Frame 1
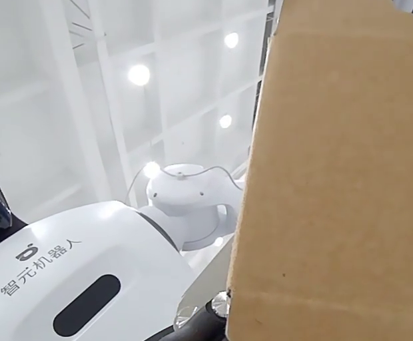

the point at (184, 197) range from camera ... 506 millimeters
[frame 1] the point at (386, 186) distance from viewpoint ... 56 millimeters
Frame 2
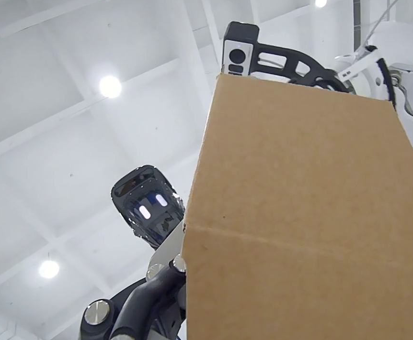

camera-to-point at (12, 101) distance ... 3244 millimeters
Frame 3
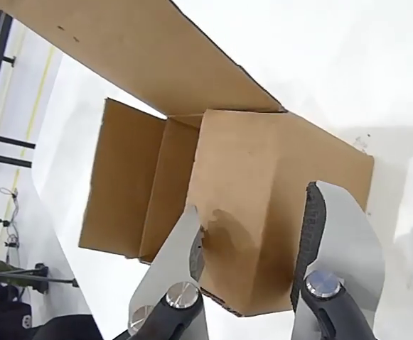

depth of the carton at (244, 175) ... 131 millimeters
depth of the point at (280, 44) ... 241 millimeters
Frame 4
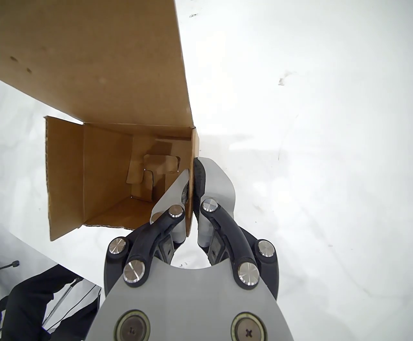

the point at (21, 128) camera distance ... 293 millimeters
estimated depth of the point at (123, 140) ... 205 millimeters
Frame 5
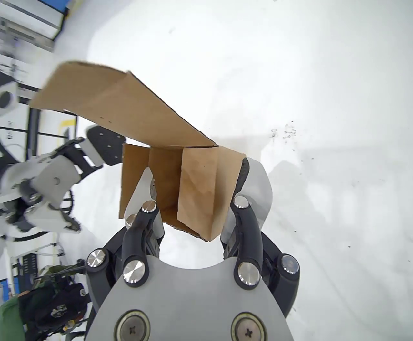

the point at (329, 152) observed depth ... 139 millimeters
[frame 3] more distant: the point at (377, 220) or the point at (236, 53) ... The point at (236, 53)
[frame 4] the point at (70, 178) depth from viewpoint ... 147 millimeters
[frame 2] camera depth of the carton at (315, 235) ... 51 millimeters
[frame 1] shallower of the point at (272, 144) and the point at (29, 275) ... The point at (272, 144)
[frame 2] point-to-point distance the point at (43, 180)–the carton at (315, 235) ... 4421 millimeters
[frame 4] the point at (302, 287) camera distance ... 177 millimeters
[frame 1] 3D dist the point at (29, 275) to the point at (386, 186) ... 336 millimeters
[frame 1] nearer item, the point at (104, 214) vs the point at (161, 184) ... The point at (104, 214)
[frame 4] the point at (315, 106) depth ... 178 millimeters
